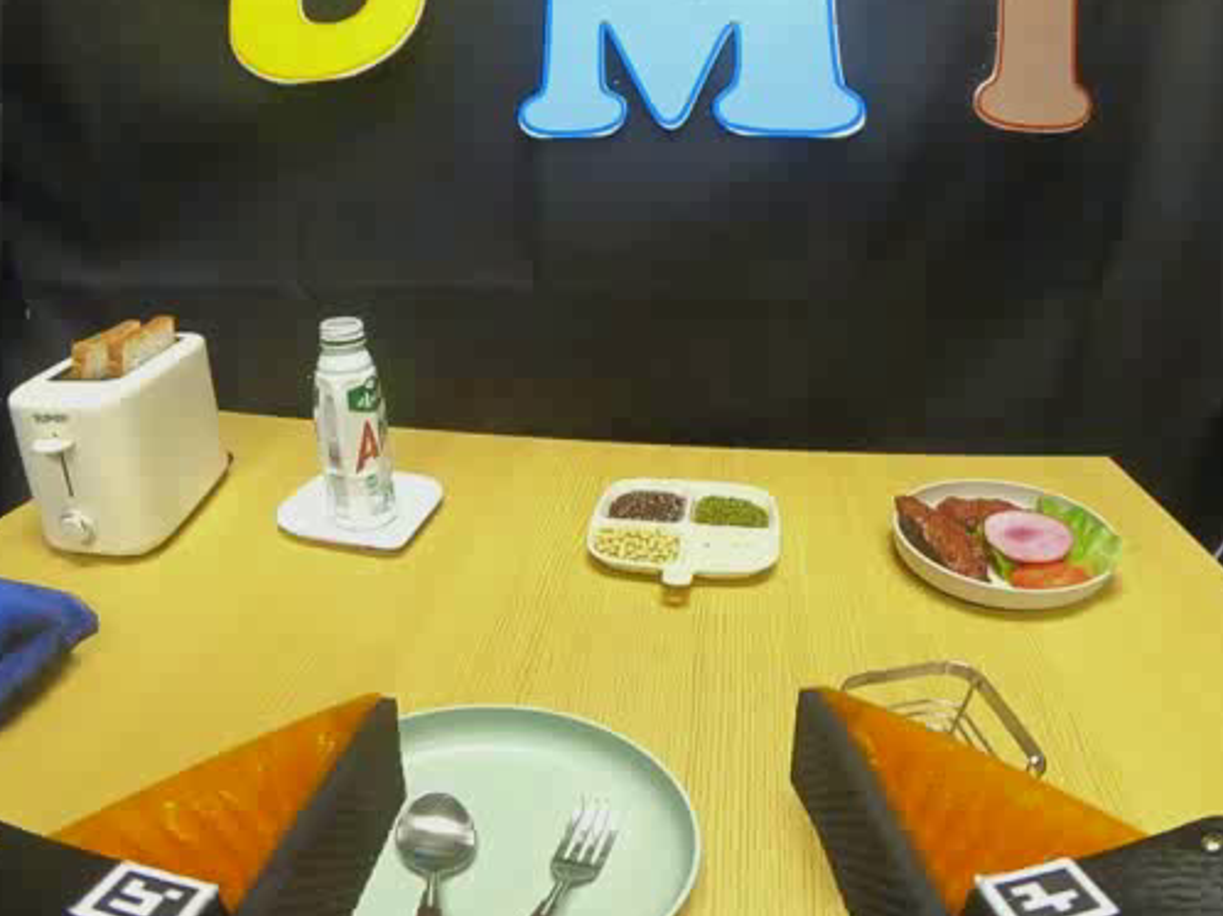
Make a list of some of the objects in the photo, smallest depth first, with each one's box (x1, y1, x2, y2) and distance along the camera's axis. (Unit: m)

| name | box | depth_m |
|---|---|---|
| metal wire basket | [840, 661, 1046, 776] | 0.434 |
| white toaster | [7, 332, 226, 555] | 0.566 |
| bowl of food | [891, 479, 1120, 611] | 0.591 |
| white divided tray | [584, 476, 783, 589] | 0.614 |
| white bottle | [312, 317, 395, 528] | 0.635 |

